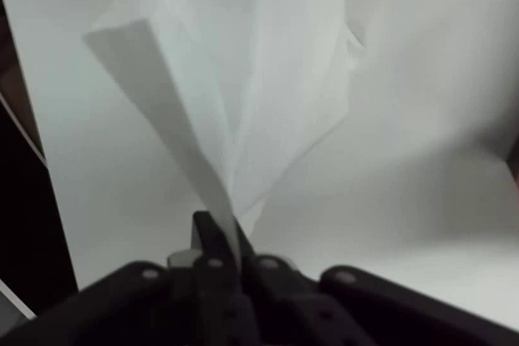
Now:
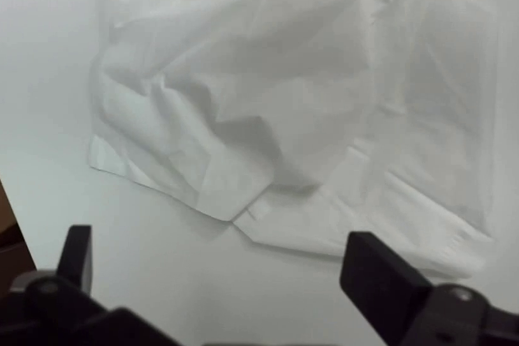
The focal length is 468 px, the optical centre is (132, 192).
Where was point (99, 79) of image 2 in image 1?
out of view
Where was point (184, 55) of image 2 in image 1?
out of view
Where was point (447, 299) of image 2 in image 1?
on the gripper
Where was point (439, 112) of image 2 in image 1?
out of view
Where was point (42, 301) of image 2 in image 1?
on the gripper
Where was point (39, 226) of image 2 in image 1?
out of view
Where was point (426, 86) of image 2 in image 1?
out of view
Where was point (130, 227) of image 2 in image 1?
out of view
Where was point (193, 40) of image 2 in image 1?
out of view
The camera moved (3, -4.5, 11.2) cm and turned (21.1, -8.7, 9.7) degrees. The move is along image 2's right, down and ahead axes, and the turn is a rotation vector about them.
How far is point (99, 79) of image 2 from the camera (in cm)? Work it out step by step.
In image 1: out of view, so can't triangulate
Depth by eye ≈ 40.1 cm
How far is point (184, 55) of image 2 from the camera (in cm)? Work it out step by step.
In image 1: out of view, so can't triangulate
Depth by eye ≈ 35.9 cm
